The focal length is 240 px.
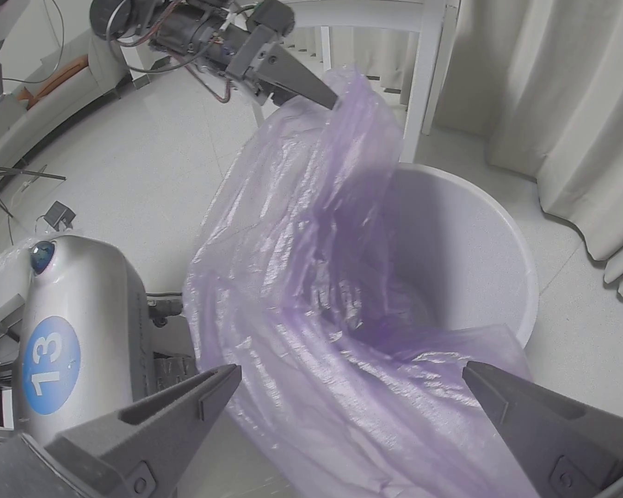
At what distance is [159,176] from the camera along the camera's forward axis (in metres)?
0.732

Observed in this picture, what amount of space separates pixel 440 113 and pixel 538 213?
0.426 meters

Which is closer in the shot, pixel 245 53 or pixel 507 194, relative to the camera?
pixel 245 53

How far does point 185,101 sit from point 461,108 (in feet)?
4.298

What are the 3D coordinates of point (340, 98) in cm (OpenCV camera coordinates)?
(2.0, -12.1, 17.2)

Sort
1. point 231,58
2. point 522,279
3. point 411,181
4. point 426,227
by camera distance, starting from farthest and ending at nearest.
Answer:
point 426,227, point 411,181, point 231,58, point 522,279

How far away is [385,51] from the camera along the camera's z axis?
717mm

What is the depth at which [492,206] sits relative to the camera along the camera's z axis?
191mm

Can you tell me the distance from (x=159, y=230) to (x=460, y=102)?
3.057ft

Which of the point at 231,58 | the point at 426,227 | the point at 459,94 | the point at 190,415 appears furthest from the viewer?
the point at 459,94

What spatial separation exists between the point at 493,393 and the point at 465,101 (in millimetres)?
801

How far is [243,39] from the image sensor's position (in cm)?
16.5

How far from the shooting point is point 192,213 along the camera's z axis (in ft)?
1.973

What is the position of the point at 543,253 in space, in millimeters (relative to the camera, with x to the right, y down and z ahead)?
(518, 9, 385)

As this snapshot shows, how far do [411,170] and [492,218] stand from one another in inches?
3.95

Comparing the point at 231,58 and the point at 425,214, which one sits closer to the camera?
the point at 231,58

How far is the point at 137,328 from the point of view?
9.00 inches

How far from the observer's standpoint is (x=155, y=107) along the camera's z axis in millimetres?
1196

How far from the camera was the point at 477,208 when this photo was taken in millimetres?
208

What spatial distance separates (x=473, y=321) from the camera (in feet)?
0.716

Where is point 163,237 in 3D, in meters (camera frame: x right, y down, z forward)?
(-0.378, -0.028, 0.569)

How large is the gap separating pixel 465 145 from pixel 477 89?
0.573ft

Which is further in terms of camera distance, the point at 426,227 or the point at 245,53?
the point at 426,227
